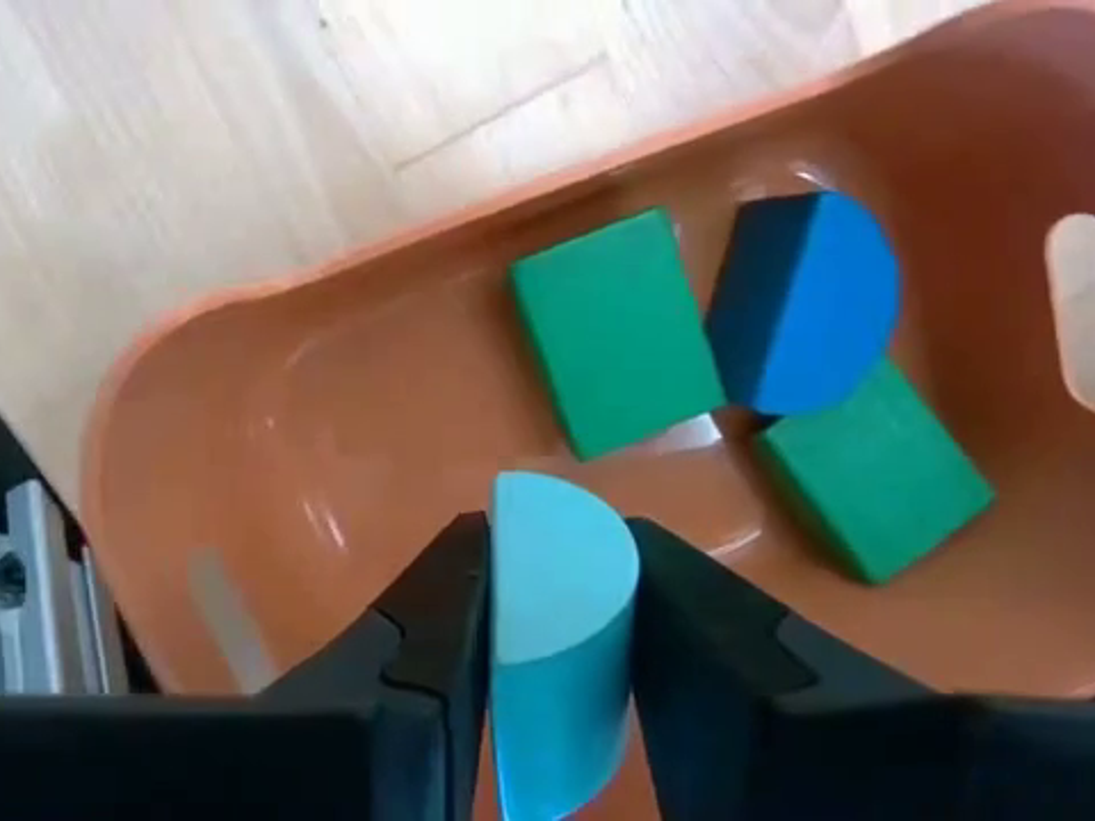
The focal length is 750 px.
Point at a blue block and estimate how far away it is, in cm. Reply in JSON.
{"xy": [806, 299], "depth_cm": 12.6}
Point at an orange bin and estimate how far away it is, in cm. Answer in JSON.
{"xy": [320, 409], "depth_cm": 15.2}
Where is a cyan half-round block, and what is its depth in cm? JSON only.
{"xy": [562, 550], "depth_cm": 9.1}
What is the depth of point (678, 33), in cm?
14.4
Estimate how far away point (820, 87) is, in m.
0.108
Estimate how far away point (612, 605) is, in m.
0.084
